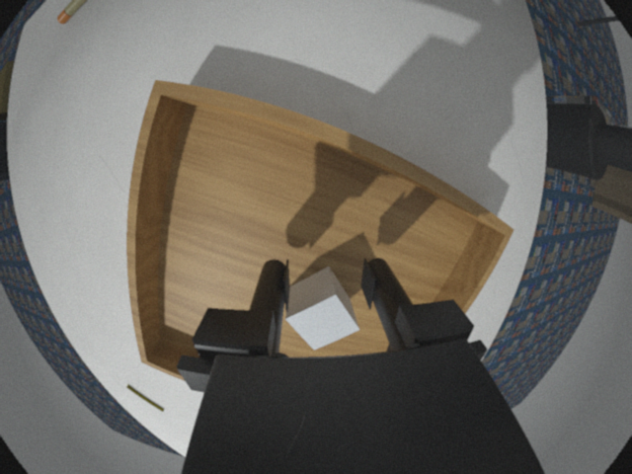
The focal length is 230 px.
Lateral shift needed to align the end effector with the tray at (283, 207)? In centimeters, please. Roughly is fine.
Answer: 2 cm left
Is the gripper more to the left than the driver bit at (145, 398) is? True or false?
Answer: False
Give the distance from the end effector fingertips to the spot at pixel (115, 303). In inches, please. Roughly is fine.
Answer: 8 in
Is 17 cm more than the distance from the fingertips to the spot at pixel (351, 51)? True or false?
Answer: True
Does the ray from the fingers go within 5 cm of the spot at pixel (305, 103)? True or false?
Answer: False
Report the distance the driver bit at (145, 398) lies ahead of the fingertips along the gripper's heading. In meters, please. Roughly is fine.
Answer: 0.01 m
